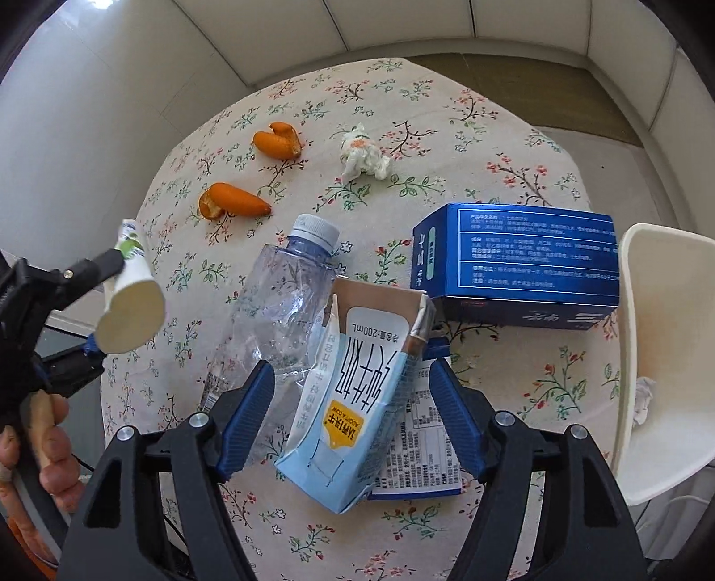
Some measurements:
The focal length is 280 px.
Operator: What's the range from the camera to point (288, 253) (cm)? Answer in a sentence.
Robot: The depth at point (288, 253) is 16.9cm.
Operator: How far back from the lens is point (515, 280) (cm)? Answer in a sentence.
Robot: The estimated depth of point (515, 280) from the camera is 12.0cm.
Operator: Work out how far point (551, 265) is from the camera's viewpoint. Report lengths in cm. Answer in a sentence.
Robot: The distance between the lens and point (551, 265) is 11.4cm.
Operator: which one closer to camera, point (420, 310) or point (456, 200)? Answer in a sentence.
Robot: Comparing how far point (420, 310) and point (456, 200) are from the camera, the nearer is point (420, 310).
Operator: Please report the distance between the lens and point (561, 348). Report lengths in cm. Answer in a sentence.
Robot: Relative to the camera, point (561, 348) sits at a depth of 13.3cm.
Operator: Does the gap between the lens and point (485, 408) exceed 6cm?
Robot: Yes
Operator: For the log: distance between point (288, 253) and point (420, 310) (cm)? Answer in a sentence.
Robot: The distance separating point (288, 253) and point (420, 310) is roughly 9.2cm.
